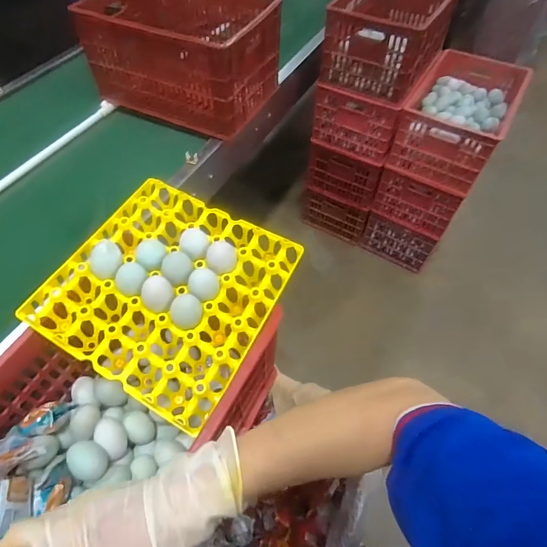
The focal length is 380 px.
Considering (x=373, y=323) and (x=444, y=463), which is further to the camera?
(x=373, y=323)

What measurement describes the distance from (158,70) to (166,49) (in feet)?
0.257

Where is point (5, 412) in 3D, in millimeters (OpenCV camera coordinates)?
(-380, 196, 533)

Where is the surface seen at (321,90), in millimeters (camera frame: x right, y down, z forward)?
(181, -703, 1449)

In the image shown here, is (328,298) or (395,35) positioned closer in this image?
(395,35)

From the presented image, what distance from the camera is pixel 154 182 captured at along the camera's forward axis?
63.3 cm

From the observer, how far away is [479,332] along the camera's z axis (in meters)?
1.833

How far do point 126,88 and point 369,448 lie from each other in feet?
3.725

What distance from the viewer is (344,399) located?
329 millimetres

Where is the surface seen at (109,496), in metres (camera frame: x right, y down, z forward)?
(-0.124, 0.168, 0.293)

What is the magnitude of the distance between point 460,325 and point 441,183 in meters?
0.751

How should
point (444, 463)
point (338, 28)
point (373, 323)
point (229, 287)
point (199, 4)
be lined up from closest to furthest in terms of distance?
point (444, 463) < point (229, 287) < point (199, 4) < point (338, 28) < point (373, 323)

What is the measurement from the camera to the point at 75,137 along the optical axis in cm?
103.5

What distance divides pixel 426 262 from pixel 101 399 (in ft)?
5.484

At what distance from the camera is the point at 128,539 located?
0.270m

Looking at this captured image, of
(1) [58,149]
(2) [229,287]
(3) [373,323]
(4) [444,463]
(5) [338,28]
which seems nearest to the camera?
(4) [444,463]

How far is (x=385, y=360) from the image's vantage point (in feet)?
5.682

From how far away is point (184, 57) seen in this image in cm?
88.7

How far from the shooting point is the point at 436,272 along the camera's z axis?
1919 millimetres

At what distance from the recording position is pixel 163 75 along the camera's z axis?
974 mm

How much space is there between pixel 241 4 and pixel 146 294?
1.101 metres

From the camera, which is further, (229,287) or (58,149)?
(58,149)

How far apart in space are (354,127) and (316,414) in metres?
1.384
